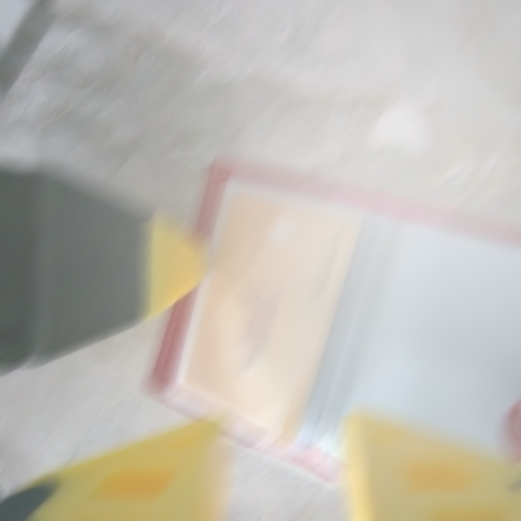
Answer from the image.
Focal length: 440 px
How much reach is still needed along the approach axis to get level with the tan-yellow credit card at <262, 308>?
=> Approx. 7.6 cm.
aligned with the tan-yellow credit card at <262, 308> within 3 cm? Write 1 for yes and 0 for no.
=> 1
